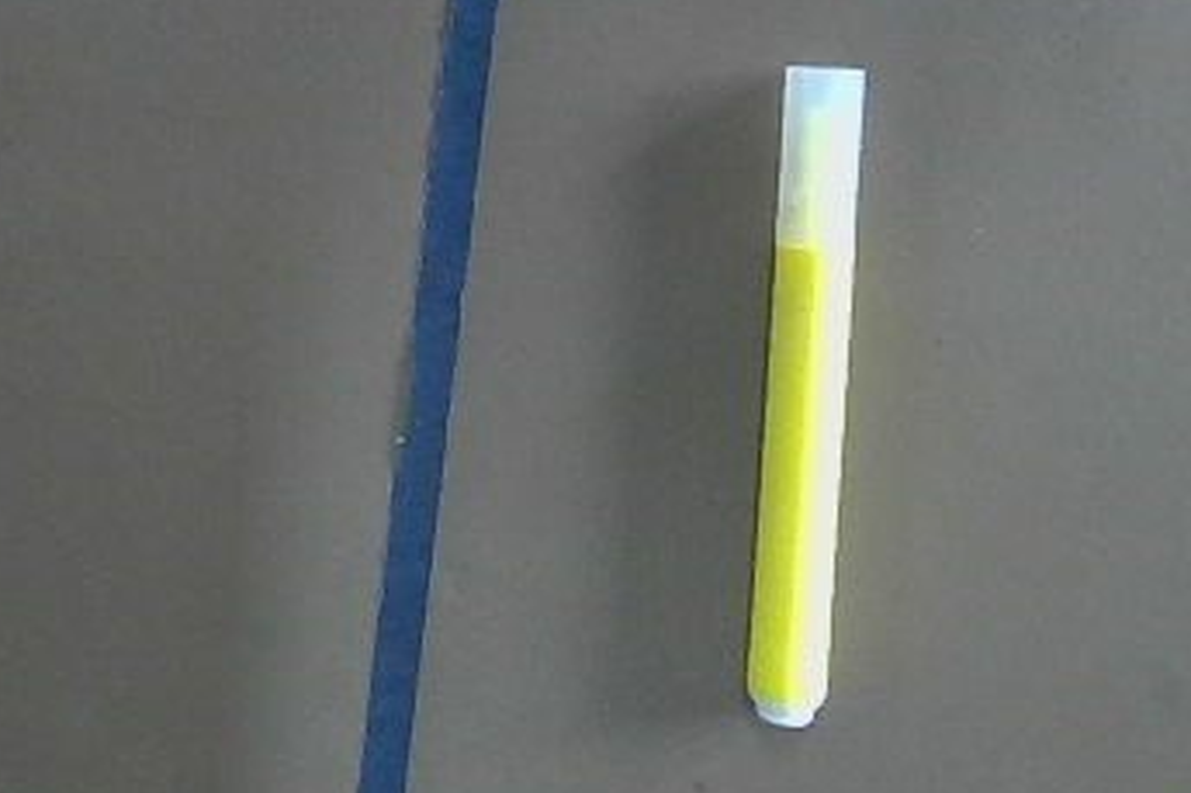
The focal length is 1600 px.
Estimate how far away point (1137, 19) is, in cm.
31.9
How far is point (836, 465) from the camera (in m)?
0.32
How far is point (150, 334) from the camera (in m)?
0.33
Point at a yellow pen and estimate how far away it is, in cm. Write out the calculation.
Location: (825, 98)
Opposite edges: (784, 725), (826, 69)
Size in pixels = sqrt((826 - 784)^2 + (725 - 69)^2) = 657 px
Real size: about 13.2 cm
Depth = focal length * real size / size in pixels = 1600 * 13.2 / 657 = 32.1 cm
